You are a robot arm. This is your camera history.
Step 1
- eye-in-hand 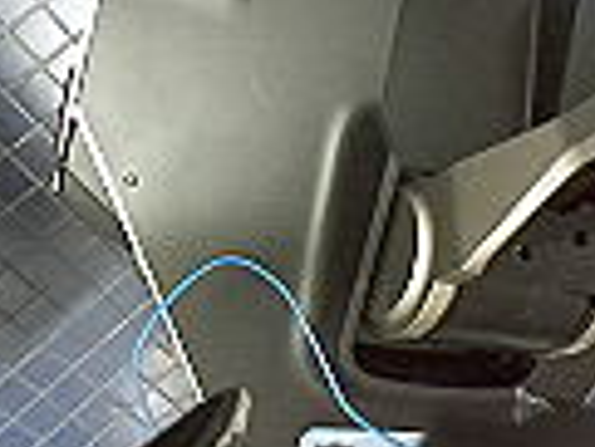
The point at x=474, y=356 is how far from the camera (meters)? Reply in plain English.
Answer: From the lens, the point at x=474, y=356 is about 0.441 m away.
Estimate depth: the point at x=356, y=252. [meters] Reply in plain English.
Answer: The distance from the camera to the point at x=356, y=252 comes out to 0.338 m.
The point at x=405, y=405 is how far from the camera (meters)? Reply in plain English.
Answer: Seen from the camera, the point at x=405, y=405 lies at a depth of 0.370 m.
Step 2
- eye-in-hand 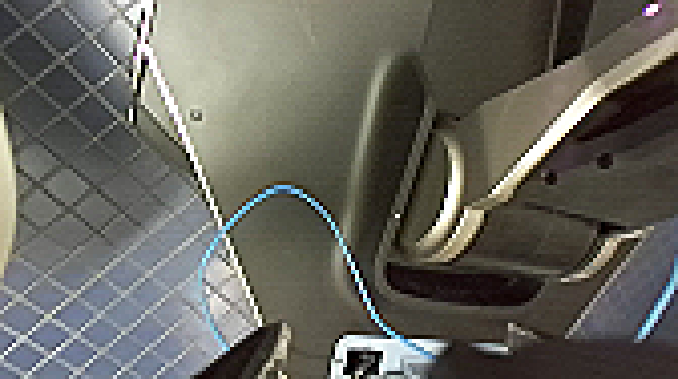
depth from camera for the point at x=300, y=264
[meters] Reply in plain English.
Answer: From the viewpoint of this photo, the point at x=300, y=264 is 0.320 m away.
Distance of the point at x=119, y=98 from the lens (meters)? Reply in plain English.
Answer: From where the picture was taken, the point at x=119, y=98 is about 0.539 m away.
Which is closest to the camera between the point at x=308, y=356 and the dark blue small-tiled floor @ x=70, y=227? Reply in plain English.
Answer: Of the point at x=308, y=356 and the dark blue small-tiled floor @ x=70, y=227, nearest the camera position is the point at x=308, y=356.
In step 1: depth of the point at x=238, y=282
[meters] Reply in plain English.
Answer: From the lens, the point at x=238, y=282 is about 0.328 m away.
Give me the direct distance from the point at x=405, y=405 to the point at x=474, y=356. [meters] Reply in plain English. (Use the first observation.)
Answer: Going straight from the point at x=405, y=405 to the point at x=474, y=356 covers 0.115 m.
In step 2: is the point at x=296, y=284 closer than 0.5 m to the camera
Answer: Yes
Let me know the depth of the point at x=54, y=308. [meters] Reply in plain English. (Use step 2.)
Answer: The depth at the point at x=54, y=308 is 0.569 m.
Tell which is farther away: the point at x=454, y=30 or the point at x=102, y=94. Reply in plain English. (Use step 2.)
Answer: Of the point at x=454, y=30 and the point at x=102, y=94, the camera is farther from the point at x=102, y=94.
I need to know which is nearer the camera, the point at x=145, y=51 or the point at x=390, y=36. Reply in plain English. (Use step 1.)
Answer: The nearer to the camera, of the point at x=145, y=51 and the point at x=390, y=36, is the point at x=145, y=51.
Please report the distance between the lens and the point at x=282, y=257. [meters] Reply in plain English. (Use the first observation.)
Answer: The range from the camera to the point at x=282, y=257 is 0.339 m.
